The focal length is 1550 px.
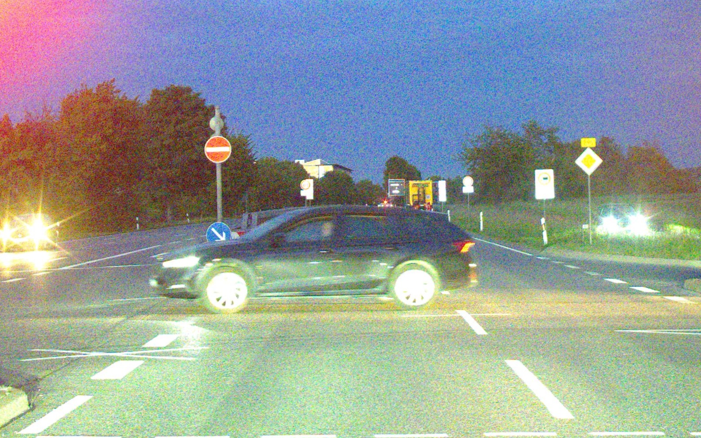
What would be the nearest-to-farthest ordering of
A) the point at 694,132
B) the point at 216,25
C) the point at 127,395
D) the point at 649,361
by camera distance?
1. the point at 127,395
2. the point at 649,361
3. the point at 216,25
4. the point at 694,132

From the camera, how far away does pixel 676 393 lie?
489 inches

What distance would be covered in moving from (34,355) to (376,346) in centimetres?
354

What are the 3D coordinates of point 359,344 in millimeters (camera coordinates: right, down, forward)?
(103, 1340, 16680)

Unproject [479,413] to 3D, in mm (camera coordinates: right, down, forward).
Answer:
(935, 1402, 11209)

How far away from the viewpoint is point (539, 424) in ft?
34.5

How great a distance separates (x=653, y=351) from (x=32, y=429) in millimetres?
7663

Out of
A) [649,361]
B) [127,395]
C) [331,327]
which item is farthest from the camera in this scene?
[331,327]

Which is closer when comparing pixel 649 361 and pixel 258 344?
pixel 649 361

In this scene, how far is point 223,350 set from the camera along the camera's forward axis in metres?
15.9

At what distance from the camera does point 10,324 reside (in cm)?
2009

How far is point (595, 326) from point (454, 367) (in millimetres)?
5449

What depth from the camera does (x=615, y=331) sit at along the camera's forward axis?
18.5 metres

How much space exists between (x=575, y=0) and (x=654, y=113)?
4.01 metres

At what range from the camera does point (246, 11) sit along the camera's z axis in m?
34.9

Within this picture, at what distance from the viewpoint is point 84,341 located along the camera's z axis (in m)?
17.0

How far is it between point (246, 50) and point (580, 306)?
14.5 meters

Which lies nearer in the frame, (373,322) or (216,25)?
(373,322)

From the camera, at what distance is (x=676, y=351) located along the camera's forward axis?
1605cm

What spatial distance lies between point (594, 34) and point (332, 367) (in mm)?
32729

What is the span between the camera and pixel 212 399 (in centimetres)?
1204

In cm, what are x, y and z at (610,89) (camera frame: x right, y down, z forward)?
(768, -381, 4565)
